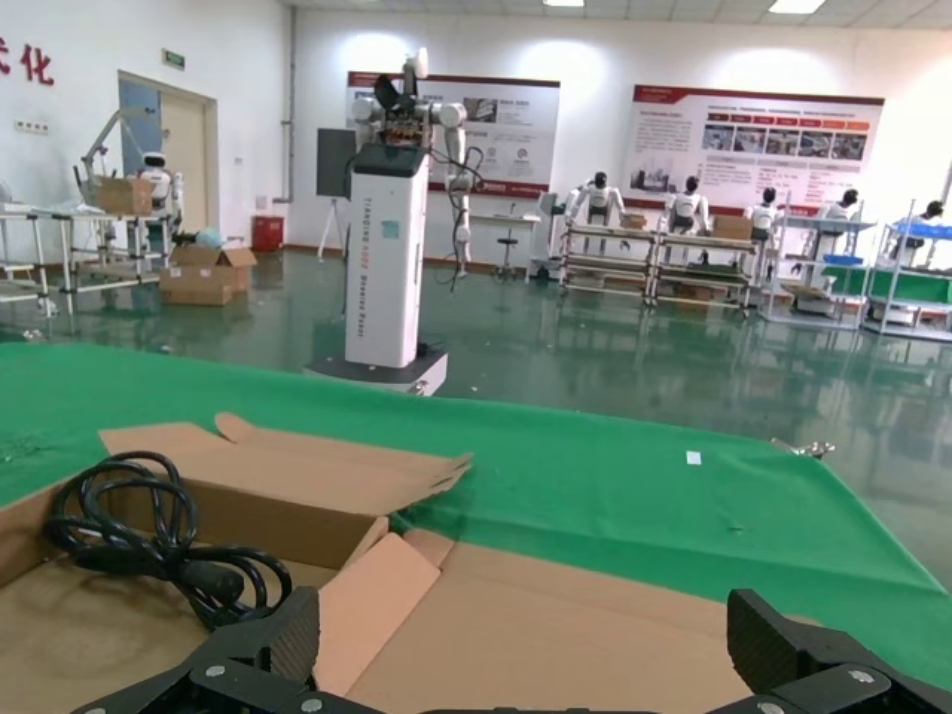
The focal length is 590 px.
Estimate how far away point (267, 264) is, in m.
6.437
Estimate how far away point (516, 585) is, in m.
0.432
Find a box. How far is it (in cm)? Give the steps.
Pixel: (121, 197)
Edge pixels: (122, 215), (123, 179)
Size in the image = sqrt((123 - 122)**2 + (215 - 179)**2) = 36 px
True size ~ 27.7 cm
Depth = focal length * true size / size in the image = 590 * 27.7 / 36 = 454.0 cm
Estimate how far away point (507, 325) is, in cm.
473.8
